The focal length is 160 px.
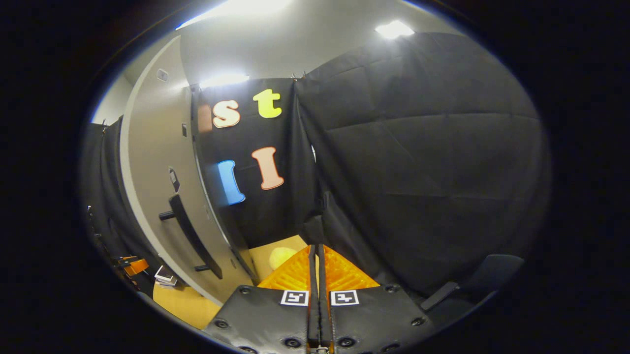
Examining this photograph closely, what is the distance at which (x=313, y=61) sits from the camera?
102.3cm

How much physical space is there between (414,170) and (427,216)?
22.8 cm

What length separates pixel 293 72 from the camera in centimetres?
97.4

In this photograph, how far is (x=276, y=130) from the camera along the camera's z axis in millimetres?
958

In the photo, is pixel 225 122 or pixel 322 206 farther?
pixel 322 206

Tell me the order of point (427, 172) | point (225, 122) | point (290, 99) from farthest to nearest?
point (290, 99), point (225, 122), point (427, 172)

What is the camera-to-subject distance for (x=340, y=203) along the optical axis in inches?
37.40

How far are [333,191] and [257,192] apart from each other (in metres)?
0.473

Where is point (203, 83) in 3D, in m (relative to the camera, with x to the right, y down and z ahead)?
(-0.736, -0.719, 0.624)

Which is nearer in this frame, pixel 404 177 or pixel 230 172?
pixel 404 177

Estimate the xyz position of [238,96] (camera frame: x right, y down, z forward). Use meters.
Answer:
(-0.500, -0.622, 0.789)

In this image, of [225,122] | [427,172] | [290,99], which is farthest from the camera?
[290,99]

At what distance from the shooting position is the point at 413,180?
54.2 cm

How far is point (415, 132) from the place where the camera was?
1.610 ft

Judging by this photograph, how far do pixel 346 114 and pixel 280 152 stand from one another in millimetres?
499

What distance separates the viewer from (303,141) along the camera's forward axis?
1.012m

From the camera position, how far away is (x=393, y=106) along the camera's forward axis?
52.3 centimetres

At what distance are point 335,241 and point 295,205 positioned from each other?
1.320 ft

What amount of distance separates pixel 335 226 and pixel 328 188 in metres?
0.294

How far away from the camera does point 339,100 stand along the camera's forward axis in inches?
28.24

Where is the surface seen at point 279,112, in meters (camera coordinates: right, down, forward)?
(-0.245, -0.529, 0.961)

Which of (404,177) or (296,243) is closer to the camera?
(404,177)

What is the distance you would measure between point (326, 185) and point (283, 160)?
1.113 feet
